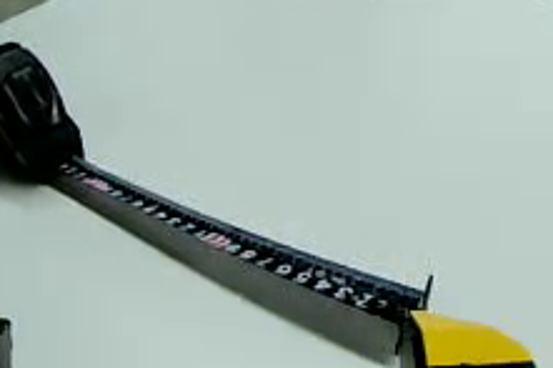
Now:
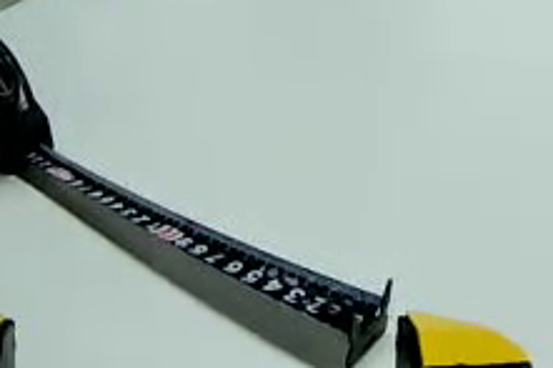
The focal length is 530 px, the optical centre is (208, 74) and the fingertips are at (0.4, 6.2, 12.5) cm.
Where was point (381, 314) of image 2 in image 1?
[423, 306]
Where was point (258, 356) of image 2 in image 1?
[311, 349]
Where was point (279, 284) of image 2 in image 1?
[327, 283]
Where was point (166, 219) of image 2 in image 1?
[212, 226]
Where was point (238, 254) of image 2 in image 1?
[286, 257]
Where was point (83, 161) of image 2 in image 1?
[116, 172]
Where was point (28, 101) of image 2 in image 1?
[60, 114]
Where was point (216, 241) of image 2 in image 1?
[263, 246]
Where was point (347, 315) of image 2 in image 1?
[394, 308]
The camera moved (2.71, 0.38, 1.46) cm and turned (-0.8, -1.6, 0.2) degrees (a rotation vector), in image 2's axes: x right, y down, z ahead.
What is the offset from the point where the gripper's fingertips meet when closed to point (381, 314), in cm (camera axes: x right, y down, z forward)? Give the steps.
In image 1: (423, 306)
Lens distortion: too large to triangulate
Depth by eye ≈ 15.8 cm
Right of the camera ≈ 5.8 cm
Down from the camera ≈ 8.0 cm
Offset = (right, down, depth) − fingertips = (5.8, 8.0, 15.8) − (0.4, 6.2, 12.5) = (5.4, 1.8, 3.3) cm
Is that point where the fingertips would close? no
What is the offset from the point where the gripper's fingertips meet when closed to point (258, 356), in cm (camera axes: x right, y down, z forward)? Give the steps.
In image 1: (311, 349)
Lens distortion: too large to triangulate
Depth by eye ≈ 16.7 cm
Right of the camera ≈ 1.8 cm
Down from the camera ≈ 9.9 cm
Offset = (right, down, depth) − fingertips = (1.8, 9.9, 16.7) − (0.4, 6.2, 12.5) = (1.4, 3.7, 4.2) cm
Is that point where the fingertips would close? no
